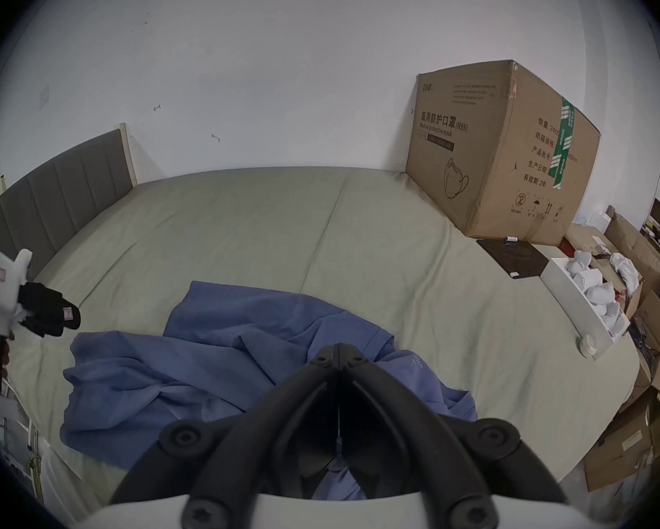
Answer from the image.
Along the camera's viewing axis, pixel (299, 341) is 27.9 centimetres out.
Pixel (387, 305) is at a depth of 34.1 centimetres.
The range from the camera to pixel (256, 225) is 51.5 centimetres.
